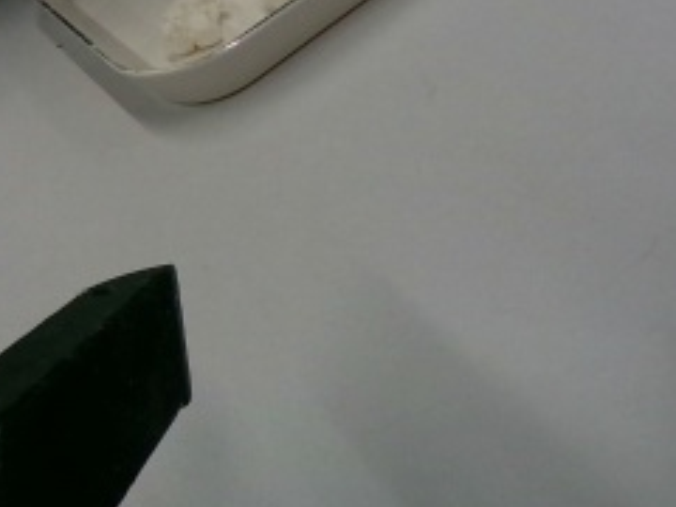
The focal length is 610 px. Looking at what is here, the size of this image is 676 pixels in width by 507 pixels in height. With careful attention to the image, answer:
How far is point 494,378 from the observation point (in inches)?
4.56

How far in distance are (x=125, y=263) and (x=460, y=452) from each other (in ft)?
0.338

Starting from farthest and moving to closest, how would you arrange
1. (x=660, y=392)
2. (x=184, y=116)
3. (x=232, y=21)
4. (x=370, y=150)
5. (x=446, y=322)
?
(x=232, y=21), (x=184, y=116), (x=370, y=150), (x=446, y=322), (x=660, y=392)

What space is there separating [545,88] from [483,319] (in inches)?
2.82

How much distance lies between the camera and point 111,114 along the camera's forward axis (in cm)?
21.6

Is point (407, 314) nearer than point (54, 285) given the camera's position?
Yes

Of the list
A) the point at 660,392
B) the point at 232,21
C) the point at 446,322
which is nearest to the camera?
the point at 660,392

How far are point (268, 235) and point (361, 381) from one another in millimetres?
50

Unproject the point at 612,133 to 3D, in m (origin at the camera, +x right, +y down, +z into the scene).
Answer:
(0.067, -0.029, 0.141)

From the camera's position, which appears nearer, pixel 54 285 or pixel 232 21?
pixel 54 285

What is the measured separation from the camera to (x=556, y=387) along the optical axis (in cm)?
11.1

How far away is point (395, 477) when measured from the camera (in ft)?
0.366

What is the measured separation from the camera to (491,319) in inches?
4.86

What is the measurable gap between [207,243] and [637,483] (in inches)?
4.50

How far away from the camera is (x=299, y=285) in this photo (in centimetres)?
14.6

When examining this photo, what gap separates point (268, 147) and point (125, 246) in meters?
0.047

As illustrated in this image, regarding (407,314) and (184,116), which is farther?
(184,116)

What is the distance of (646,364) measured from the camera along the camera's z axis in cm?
10.7

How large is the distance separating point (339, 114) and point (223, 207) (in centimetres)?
4.2

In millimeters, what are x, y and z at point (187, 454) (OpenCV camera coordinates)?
(-30, 41, 129)

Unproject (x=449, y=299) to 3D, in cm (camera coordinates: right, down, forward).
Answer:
(2.4, 1.0, 13.0)

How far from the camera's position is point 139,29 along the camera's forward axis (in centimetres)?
24.1

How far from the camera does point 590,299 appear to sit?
118 millimetres
